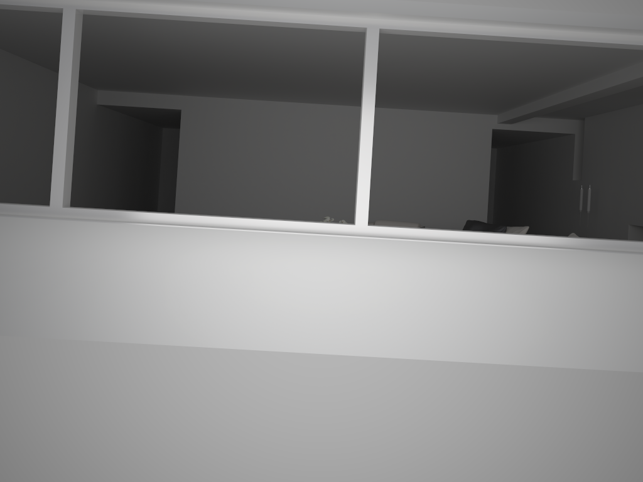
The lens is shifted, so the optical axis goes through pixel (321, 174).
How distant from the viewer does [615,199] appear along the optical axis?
312 inches

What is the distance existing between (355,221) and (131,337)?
1.77 m

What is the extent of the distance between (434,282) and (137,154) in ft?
29.4

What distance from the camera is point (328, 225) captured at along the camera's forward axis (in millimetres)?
3536

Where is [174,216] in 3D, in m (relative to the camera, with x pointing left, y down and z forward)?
(0.94, 0.26, 3.53)

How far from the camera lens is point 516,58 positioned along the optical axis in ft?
17.5

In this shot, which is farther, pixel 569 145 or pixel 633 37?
pixel 569 145

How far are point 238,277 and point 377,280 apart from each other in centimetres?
96

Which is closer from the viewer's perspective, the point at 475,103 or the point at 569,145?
the point at 475,103

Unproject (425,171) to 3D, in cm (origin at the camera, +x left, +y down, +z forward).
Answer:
(-174, -6, 924)

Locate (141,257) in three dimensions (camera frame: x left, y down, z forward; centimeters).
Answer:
(125, 57, 383)

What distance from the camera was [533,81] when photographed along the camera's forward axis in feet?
21.0

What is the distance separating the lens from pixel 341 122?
9.24 m

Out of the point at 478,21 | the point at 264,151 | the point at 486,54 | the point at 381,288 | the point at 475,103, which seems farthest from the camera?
the point at 264,151

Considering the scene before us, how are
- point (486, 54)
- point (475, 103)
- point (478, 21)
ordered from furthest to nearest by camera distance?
point (475, 103) → point (486, 54) → point (478, 21)

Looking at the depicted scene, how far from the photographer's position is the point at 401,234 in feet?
11.6

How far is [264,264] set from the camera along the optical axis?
384cm

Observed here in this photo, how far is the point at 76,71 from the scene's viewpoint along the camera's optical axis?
3606 millimetres

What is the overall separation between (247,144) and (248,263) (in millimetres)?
5539

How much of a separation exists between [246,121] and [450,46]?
15.9 feet

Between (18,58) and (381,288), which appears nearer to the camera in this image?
(381,288)

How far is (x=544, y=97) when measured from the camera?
7.37m

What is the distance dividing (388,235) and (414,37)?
6.78ft
